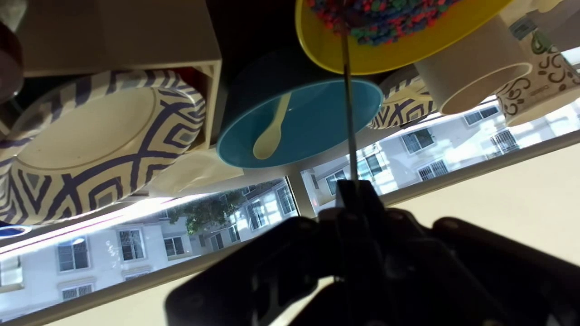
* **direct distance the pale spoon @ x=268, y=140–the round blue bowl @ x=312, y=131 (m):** 0.060
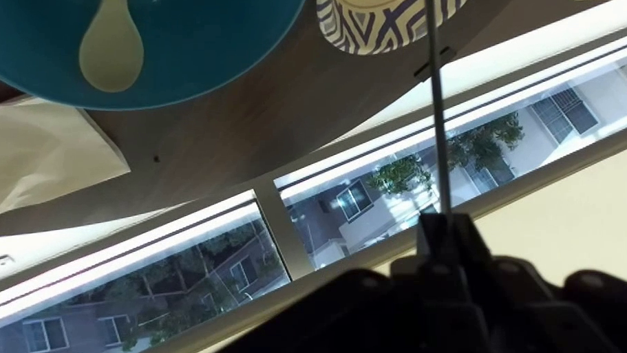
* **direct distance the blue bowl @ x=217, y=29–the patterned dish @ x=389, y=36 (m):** 0.165
